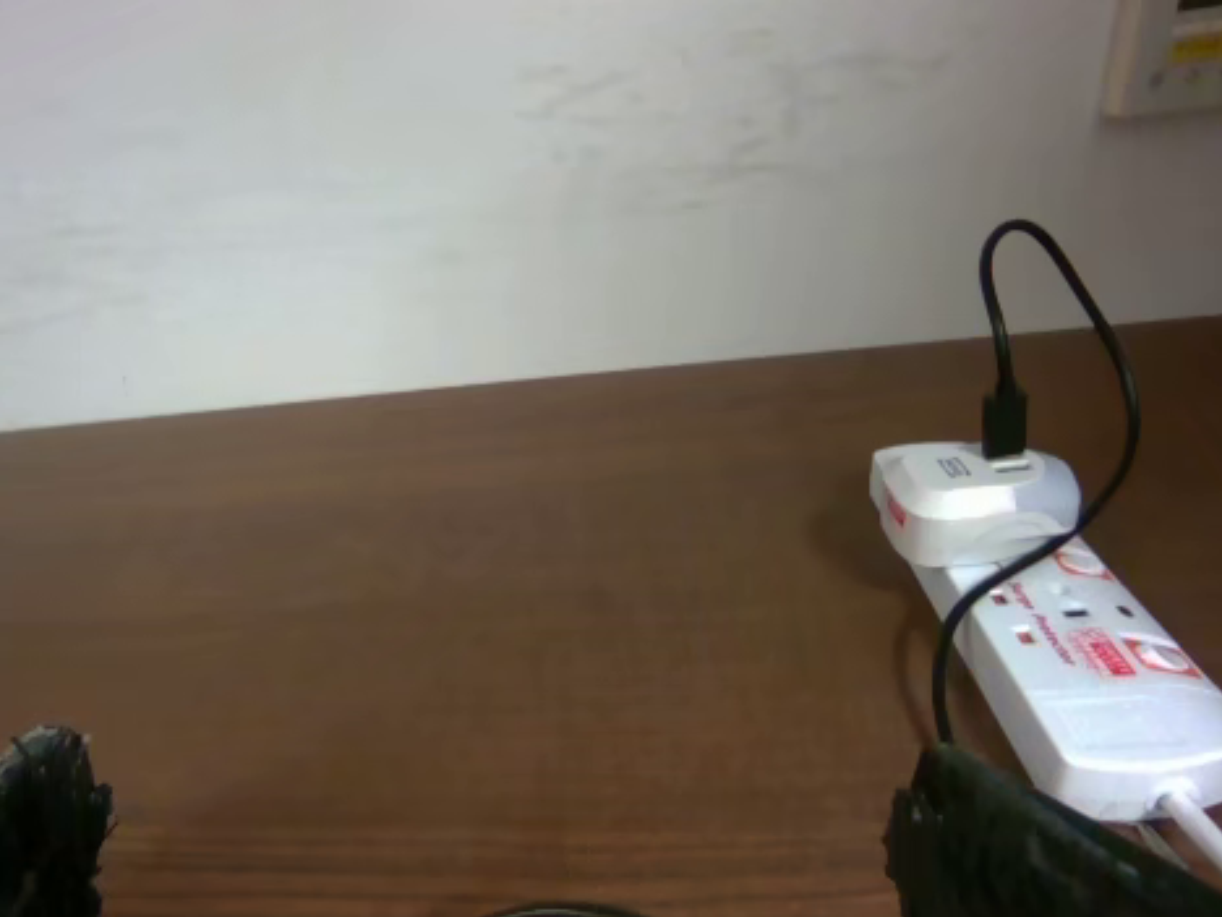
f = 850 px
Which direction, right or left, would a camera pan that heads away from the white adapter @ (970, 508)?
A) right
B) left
B) left

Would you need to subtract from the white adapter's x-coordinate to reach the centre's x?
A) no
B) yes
B) yes

